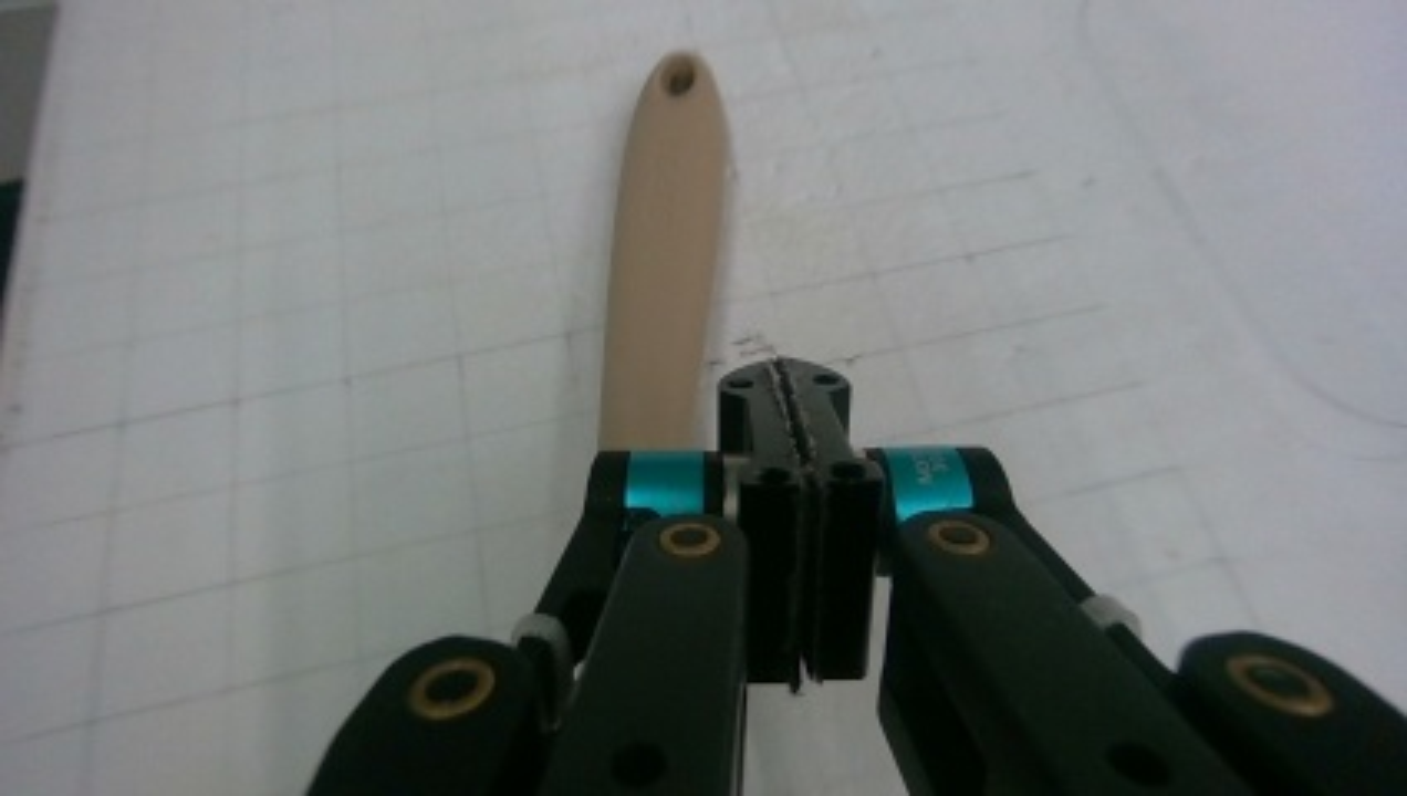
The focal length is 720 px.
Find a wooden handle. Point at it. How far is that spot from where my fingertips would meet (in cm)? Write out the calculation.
Where the fingertips would meet: at (760, 438), depth: about 11.2 cm
Wooden handle: at (675, 144), depth: about 16.7 cm
Forward = object depth - fingertip depth = 16.7 - 11.2 = 5.5 cm
Right of the fingertips: about -1.5 cm
Down from the fingertips: about -6.5 cm
Distance = sqrt(forward^2 + right^2 + down^2) = sqrt(5.5^2 + (-1.5)^2 + (-6.5)^2) = 8.6 cm
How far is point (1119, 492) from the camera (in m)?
0.146
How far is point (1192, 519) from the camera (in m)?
0.144
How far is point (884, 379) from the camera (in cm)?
15.6
